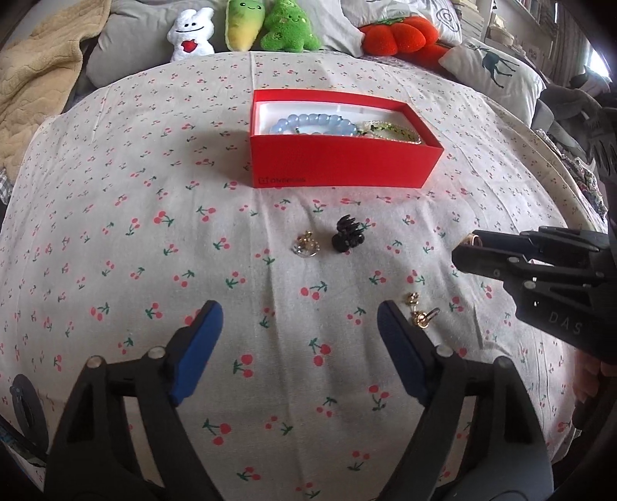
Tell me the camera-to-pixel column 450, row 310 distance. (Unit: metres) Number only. 0.146
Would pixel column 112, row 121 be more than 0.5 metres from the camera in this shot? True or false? false
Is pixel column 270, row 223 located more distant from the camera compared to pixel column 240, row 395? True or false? true
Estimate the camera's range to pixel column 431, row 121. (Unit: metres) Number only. 0.336
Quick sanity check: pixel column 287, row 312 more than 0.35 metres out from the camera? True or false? false
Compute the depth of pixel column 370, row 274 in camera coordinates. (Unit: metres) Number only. 0.162
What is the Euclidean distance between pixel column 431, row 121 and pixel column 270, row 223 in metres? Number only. 0.366
